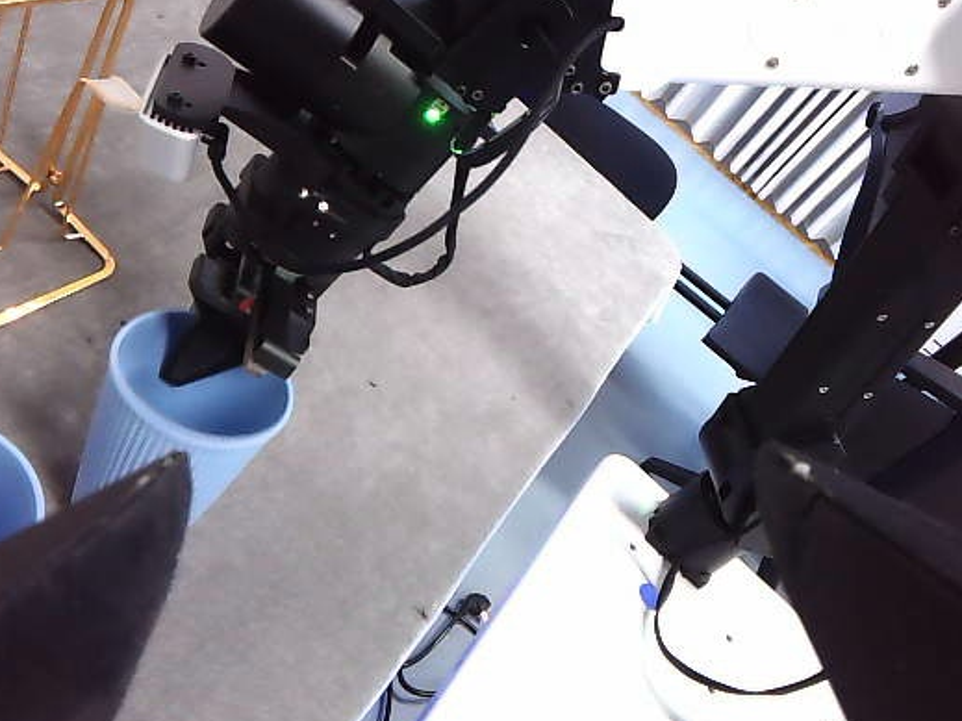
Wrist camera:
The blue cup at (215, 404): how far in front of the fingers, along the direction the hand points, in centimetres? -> 24.9 cm
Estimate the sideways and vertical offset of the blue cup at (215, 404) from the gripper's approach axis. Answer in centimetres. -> left by 12.5 cm and down by 11.6 cm
